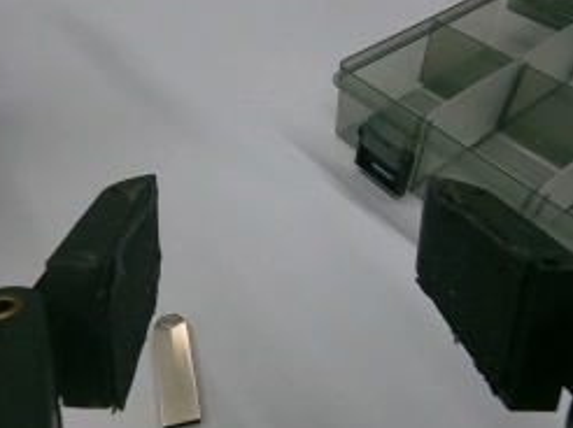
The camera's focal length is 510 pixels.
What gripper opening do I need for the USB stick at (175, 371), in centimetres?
1.4cm
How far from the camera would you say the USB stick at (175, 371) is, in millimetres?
173mm
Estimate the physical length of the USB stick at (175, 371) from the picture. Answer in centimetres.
3.9cm
